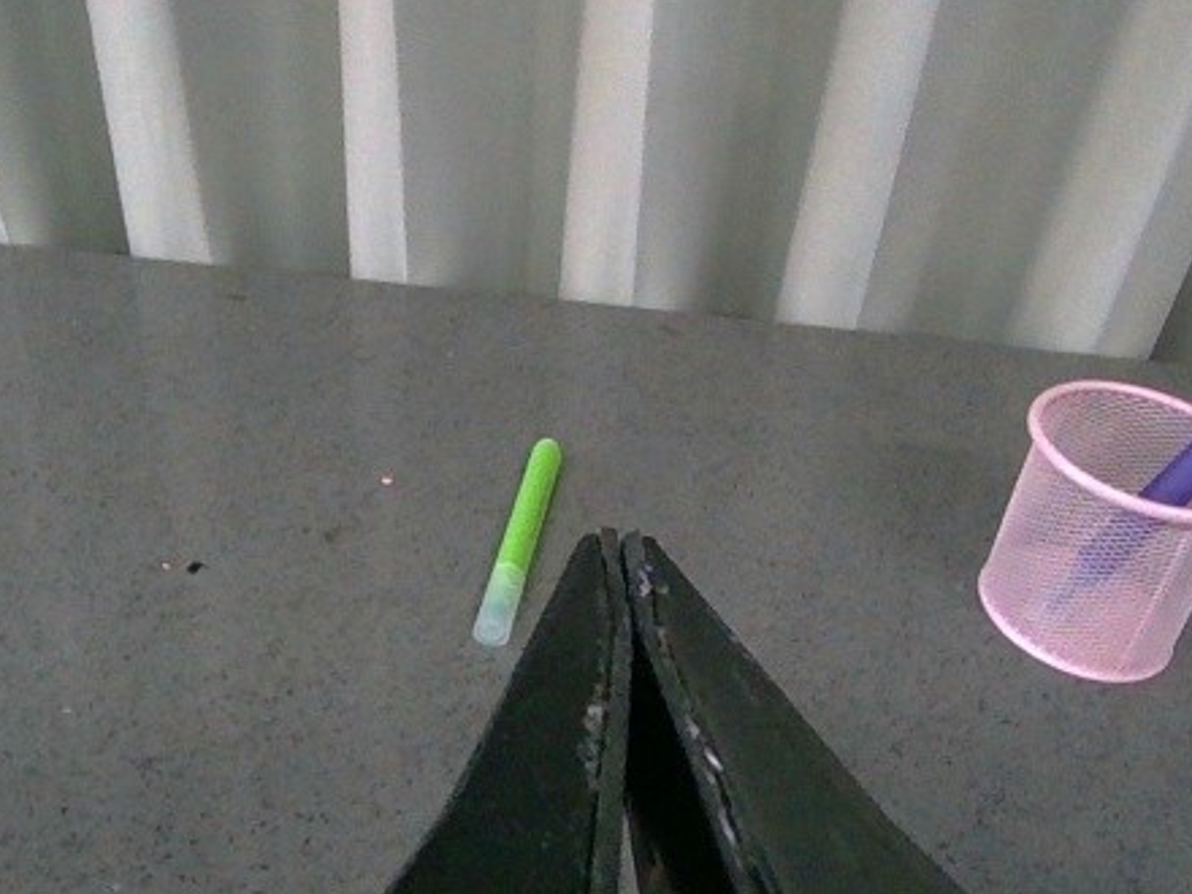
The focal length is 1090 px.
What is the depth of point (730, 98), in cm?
64.7
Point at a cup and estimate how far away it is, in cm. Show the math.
Location: (1095, 575)
Edges: (1027, 652), (1180, 403)
Span in pixels = √((1180 - 1027)² + (652 - 403)²) = 292 px
Actual span ≈ 12.5 cm
Distance from the camera = focal length × actual span / span in pixels = 1090 × 12.5 / 292 = 46.7 cm
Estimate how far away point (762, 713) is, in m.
0.074
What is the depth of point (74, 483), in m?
0.537
